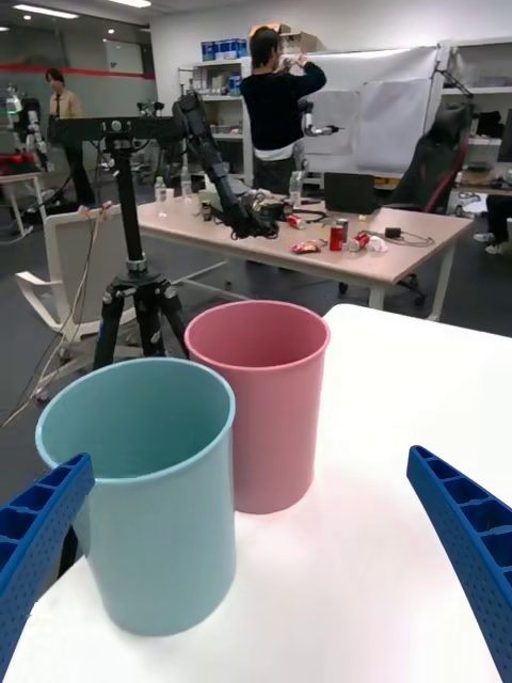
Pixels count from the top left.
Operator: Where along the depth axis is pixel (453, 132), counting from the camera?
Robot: I'd say 261.4 centimeters.
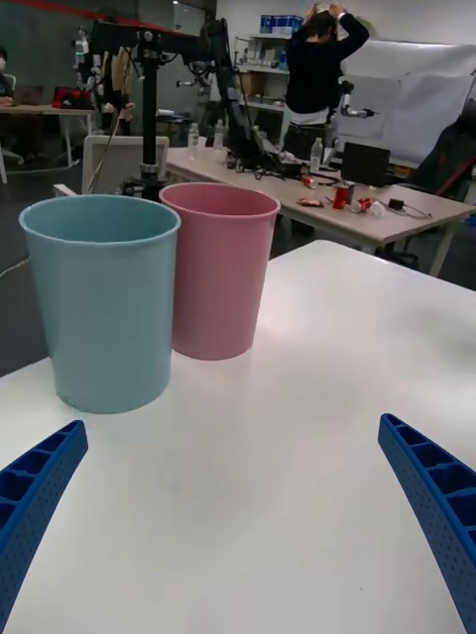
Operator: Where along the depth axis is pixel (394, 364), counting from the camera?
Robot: I'd say 62.3 centimeters.
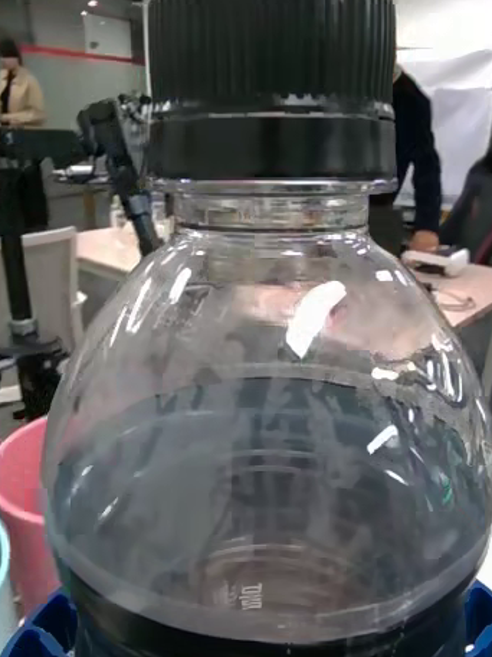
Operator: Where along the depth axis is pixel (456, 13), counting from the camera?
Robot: I'd say 588.8 centimeters.
